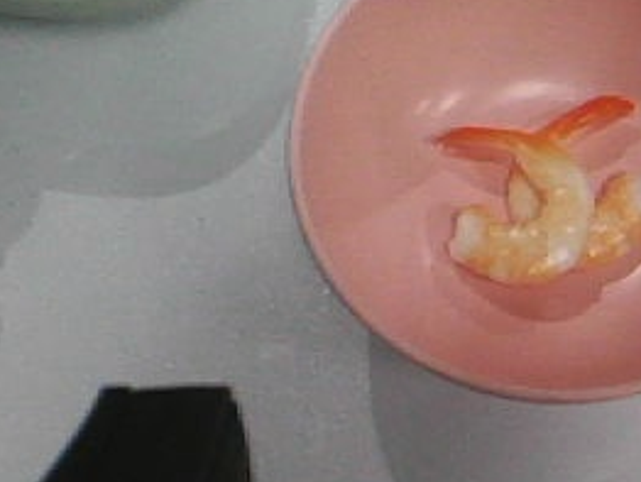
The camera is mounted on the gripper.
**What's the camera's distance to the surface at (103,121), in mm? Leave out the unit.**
382

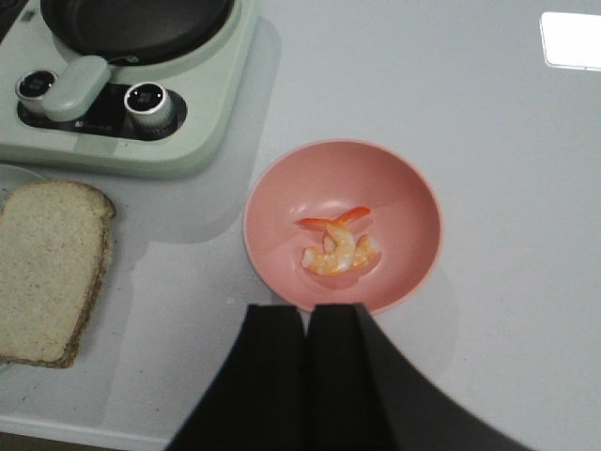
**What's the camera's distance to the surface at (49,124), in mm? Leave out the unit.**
359

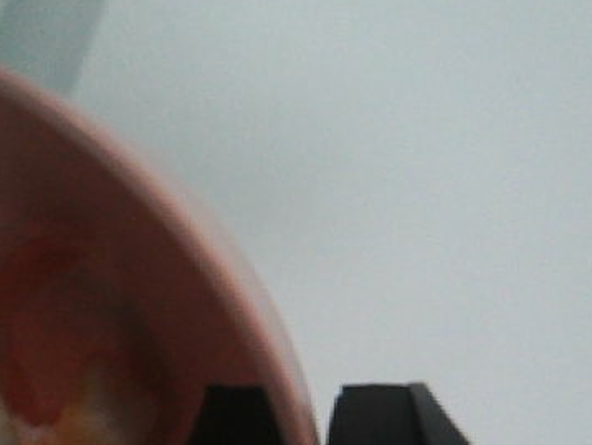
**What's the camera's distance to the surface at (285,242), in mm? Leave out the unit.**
298

